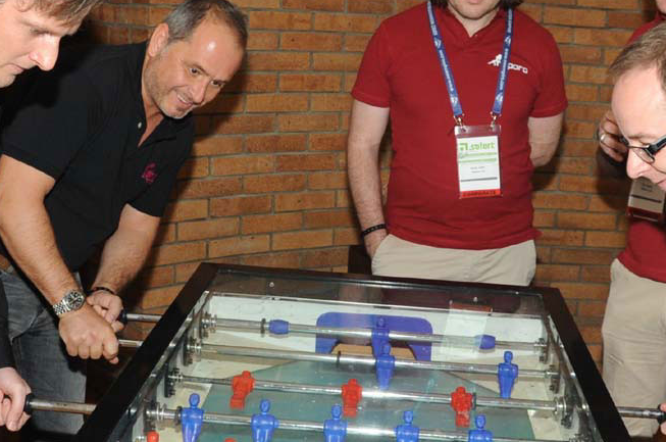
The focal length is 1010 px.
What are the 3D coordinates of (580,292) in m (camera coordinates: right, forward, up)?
(1.19, 4.81, -0.34)

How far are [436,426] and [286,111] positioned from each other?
98.3 inches

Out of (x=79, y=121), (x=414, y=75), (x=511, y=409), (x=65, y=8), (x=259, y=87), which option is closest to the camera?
(x=65, y=8)

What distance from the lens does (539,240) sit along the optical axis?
4775mm

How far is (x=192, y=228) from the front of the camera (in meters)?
4.18

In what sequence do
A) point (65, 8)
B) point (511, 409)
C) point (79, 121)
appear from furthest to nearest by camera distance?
1. point (79, 121)
2. point (511, 409)
3. point (65, 8)

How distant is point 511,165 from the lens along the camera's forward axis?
3.23m

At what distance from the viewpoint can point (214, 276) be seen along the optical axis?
2530 millimetres

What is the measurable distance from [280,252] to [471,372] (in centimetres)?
226

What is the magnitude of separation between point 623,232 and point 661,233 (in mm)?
1868

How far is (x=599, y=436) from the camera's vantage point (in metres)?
1.76

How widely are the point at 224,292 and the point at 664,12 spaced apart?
1.66m

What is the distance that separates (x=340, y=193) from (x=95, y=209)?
6.35ft

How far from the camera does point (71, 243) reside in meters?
2.74

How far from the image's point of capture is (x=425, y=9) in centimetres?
329

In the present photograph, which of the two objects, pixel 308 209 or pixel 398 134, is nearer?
pixel 398 134

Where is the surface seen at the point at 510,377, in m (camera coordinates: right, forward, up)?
(0.39, 2.21, -0.34)

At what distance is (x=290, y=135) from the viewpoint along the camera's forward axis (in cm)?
438

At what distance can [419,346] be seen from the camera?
239 centimetres

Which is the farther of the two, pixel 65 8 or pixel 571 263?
pixel 571 263

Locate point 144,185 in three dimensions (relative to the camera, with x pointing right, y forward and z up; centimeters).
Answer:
(-53, 285, 10)

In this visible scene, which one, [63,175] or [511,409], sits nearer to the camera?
[511,409]

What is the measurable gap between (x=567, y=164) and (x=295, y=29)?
1.44m
